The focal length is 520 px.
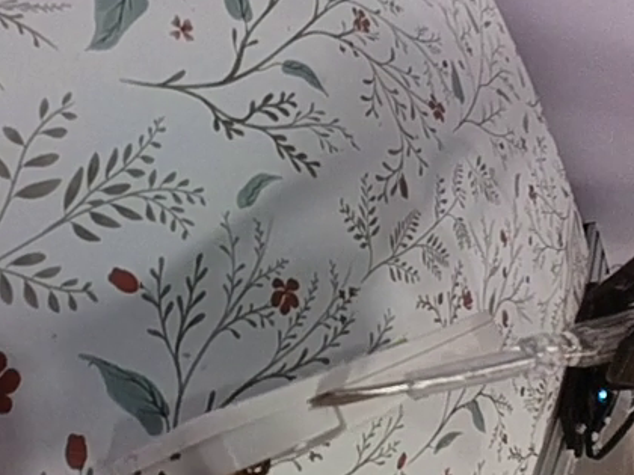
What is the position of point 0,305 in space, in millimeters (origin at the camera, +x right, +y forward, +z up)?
(-77, 109, -17)

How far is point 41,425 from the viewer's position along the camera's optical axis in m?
0.110

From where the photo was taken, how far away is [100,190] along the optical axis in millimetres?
135

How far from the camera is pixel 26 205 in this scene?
0.118 metres

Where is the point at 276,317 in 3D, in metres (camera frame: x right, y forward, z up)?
(-0.014, 0.176, -0.028)

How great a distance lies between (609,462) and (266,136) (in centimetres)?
58.7

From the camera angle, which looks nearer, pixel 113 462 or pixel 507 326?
pixel 113 462

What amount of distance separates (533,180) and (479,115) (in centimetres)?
10.9

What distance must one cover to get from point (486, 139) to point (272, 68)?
0.696ft

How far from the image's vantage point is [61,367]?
0.385ft

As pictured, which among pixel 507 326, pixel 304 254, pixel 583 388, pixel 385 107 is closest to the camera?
pixel 304 254

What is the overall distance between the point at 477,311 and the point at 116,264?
0.222m

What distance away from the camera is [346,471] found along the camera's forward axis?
0.616 feet

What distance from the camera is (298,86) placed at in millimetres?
209

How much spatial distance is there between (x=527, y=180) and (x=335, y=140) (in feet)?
0.844

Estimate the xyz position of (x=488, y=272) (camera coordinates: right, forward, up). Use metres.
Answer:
(0.108, 0.314, -0.021)

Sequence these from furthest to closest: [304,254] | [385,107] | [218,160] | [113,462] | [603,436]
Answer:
[603,436] → [385,107] → [304,254] → [218,160] → [113,462]

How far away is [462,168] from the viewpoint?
31.4cm

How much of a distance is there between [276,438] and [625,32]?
56.0cm

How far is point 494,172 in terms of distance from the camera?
355 millimetres

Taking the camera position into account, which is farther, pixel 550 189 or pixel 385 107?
pixel 550 189

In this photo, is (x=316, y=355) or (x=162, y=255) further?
(x=316, y=355)

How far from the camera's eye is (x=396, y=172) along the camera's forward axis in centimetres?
25.2
